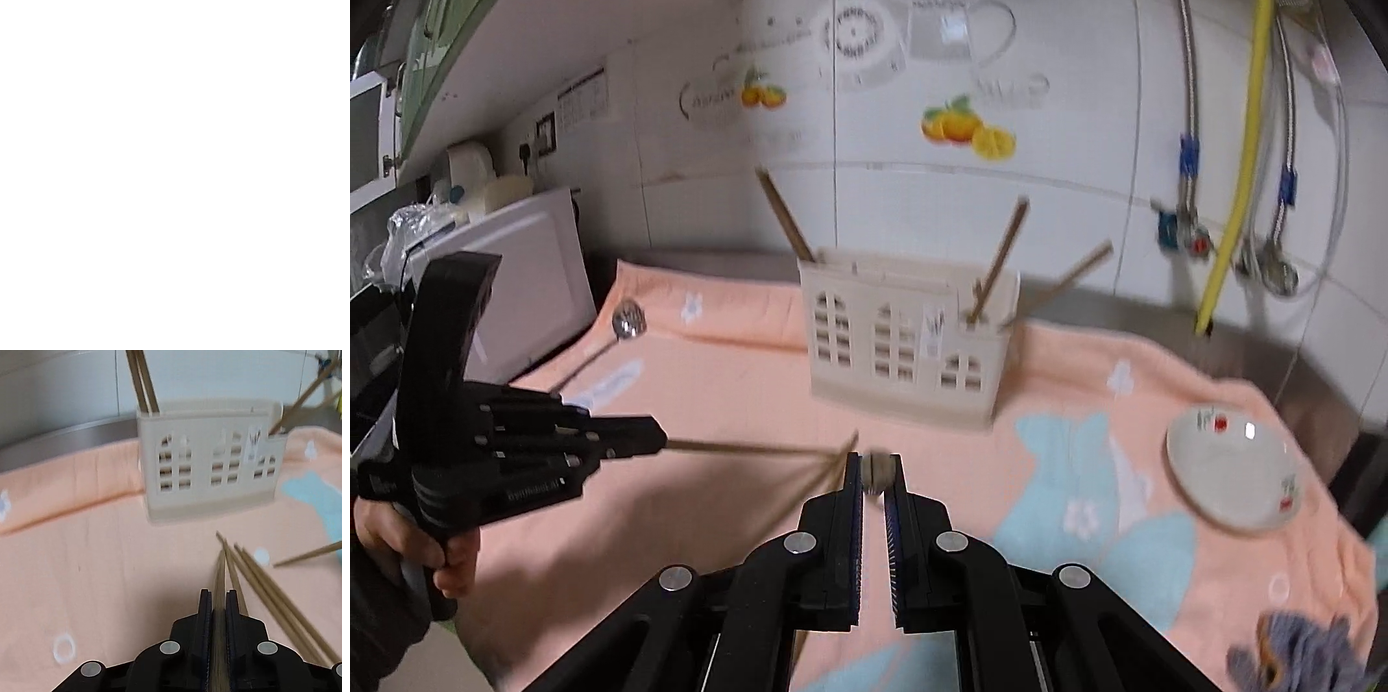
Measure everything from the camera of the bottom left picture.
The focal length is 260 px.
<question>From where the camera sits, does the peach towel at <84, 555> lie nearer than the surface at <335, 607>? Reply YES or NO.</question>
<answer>NO</answer>
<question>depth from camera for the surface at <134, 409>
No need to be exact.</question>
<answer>Approx. 36 centimeters</answer>
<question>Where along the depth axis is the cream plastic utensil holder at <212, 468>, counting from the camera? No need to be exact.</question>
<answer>Approx. 30 centimeters</answer>
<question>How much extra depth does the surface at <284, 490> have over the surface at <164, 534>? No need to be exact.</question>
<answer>Approx. 7 centimeters</answer>
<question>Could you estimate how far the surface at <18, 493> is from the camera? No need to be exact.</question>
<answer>Approx. 33 centimeters</answer>
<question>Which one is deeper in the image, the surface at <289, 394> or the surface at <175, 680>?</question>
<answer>The surface at <289, 394></answer>
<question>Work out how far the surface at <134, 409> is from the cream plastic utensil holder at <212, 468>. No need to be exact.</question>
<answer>Approx. 16 centimeters</answer>
